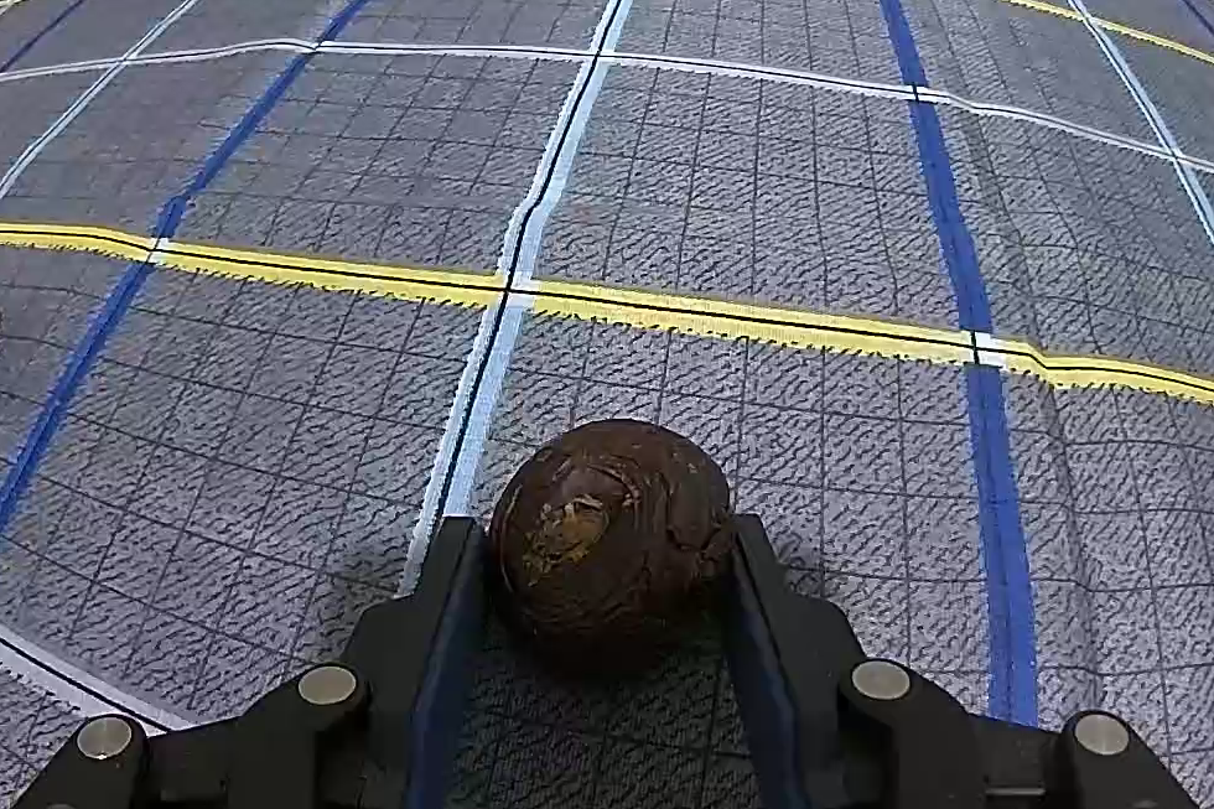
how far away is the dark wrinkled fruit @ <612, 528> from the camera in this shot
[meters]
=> Roughly 0.102 meters
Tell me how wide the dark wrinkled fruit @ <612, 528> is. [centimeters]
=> Roughly 3.8 centimeters
